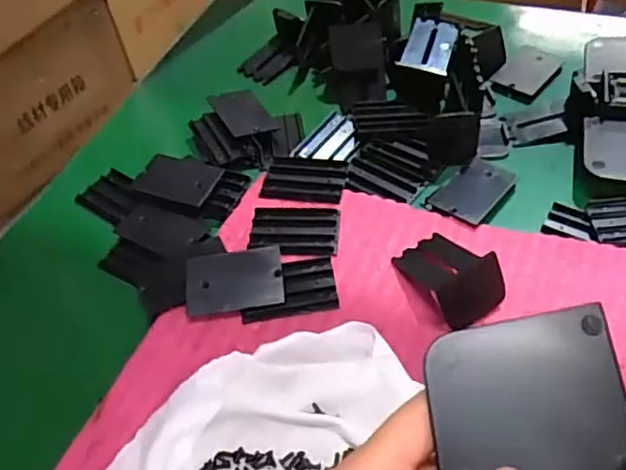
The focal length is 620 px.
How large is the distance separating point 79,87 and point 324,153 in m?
1.245

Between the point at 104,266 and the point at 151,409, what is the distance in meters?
0.111

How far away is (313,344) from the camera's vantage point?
1.051 ft

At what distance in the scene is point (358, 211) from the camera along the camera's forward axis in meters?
0.392

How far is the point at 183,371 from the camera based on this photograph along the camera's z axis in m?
0.336

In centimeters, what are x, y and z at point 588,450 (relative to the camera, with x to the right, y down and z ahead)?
(9.6, 7.6, 21.3)

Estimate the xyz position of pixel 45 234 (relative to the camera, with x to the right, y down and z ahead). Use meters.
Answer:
(-0.173, 0.000, 0.413)

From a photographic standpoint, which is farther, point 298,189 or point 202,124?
point 202,124

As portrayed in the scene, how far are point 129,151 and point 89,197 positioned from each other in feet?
0.142

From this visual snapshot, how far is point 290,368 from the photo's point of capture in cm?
31.5

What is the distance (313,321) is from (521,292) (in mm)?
117

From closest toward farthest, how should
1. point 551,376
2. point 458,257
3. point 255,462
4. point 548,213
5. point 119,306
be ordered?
point 551,376, point 255,462, point 458,257, point 548,213, point 119,306

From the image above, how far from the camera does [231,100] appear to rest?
45.9 centimetres

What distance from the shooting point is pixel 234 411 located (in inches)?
12.05

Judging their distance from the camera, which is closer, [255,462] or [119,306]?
[255,462]

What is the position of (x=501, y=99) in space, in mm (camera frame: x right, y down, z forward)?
(140, -100, 457)

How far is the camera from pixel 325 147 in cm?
43.3

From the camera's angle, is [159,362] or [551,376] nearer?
[551,376]

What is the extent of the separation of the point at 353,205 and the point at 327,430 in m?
0.148

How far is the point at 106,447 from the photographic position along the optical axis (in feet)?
1.017

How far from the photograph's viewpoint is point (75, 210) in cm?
43.0

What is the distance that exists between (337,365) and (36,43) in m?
1.229

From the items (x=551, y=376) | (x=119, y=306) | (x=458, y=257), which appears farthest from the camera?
(x=119, y=306)
